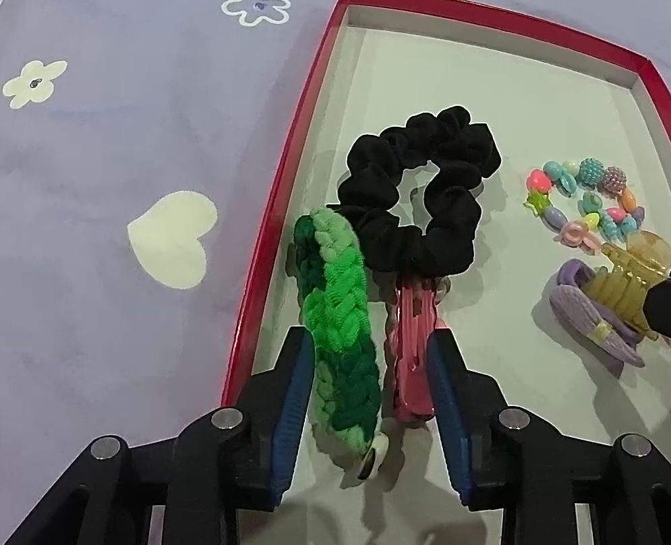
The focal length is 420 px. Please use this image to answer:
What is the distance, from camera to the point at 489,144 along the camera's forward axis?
6.34 inches

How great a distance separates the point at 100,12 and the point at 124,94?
93mm

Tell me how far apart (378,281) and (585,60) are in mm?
210

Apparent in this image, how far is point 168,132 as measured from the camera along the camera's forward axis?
17.0cm

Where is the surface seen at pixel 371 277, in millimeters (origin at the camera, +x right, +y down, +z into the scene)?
(13, 2, 154)

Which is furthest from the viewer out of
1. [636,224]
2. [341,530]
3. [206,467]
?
[636,224]

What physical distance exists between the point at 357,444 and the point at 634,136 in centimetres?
23.3

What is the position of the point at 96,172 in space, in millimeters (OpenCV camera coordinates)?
(-107, -42, 160)

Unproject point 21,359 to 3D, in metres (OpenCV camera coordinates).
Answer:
(-0.122, 0.036, 0.125)

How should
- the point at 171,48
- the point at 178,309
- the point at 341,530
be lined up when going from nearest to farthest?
the point at 341,530
the point at 178,309
the point at 171,48

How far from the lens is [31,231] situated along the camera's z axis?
0.147 m

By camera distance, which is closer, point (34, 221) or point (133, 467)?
point (133, 467)

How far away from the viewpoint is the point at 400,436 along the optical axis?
0.429 feet

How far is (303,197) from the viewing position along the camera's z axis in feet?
0.542

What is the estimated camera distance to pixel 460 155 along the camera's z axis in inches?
6.25

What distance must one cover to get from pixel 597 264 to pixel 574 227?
0.79 inches

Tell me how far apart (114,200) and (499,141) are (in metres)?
0.180

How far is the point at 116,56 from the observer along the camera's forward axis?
18.7 centimetres

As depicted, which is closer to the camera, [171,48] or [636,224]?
[636,224]

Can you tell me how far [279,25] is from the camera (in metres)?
0.205

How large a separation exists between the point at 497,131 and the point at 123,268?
0.182 metres

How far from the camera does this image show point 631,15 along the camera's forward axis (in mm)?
237
